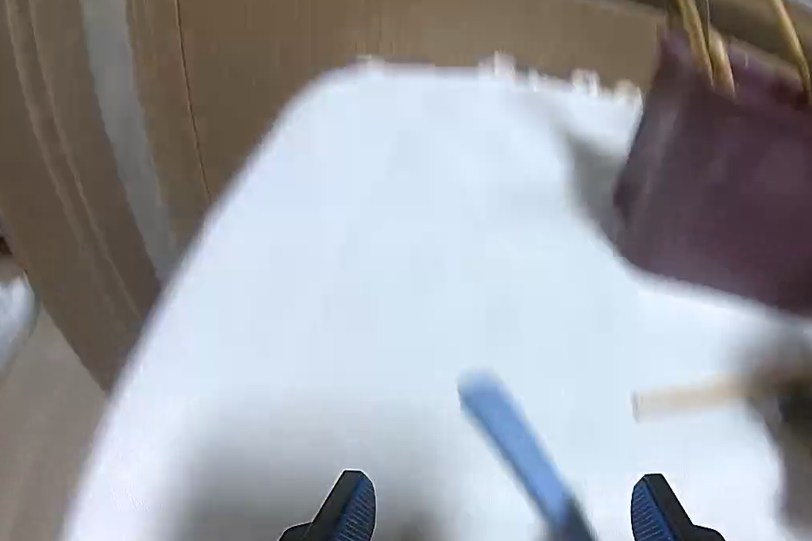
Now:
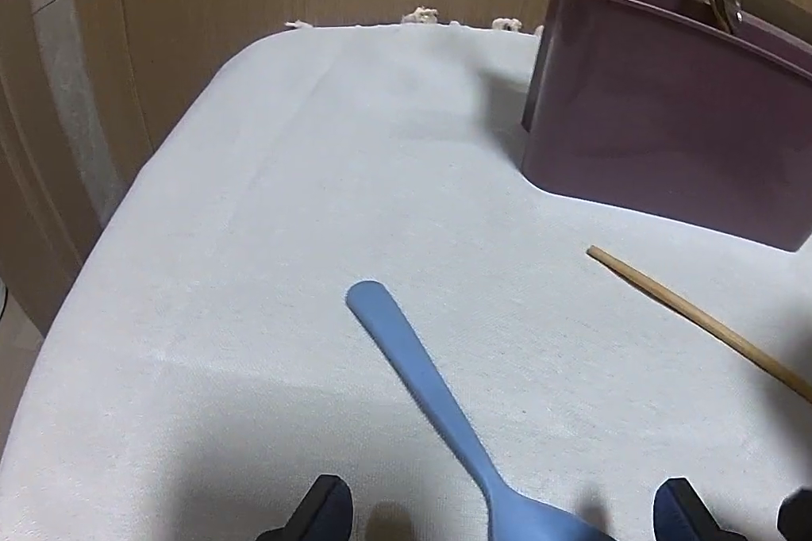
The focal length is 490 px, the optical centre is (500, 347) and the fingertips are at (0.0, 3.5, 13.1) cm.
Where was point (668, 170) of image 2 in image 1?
[766, 260]
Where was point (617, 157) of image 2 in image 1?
[720, 246]
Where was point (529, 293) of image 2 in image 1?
[640, 387]
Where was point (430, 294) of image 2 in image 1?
[544, 390]
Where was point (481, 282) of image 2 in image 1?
[594, 376]
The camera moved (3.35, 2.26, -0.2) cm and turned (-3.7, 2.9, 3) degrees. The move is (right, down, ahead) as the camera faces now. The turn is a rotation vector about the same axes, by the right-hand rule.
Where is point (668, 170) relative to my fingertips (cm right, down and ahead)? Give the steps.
Match in image 1: (766, 260)
Lens distortion: too large to triangulate
Estimated depth ≈ 21.3 cm
Right of the camera ≈ 8.0 cm
Down from the camera ≈ -8.4 cm
From the fingertips = (right, down, depth) − fingertips = (8.0, -8.4, 21.3) − (0.0, 3.5, 13.1) = (8.0, -11.9, 8.2) cm
If I closed now, would that point be between the fingertips? no
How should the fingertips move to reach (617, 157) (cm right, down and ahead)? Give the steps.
Match in image 1: (720, 246)
Lens distortion: too large to triangulate
Estimated depth ≈ 20.9 cm
Right of the camera ≈ 5.4 cm
Down from the camera ≈ -8.8 cm
From the fingertips = (right, down, depth) − fingertips = (5.4, -8.8, 20.9) − (0.0, 3.5, 13.1) = (5.4, -12.3, 7.8) cm
If I closed now, would that point be between the fingertips? no
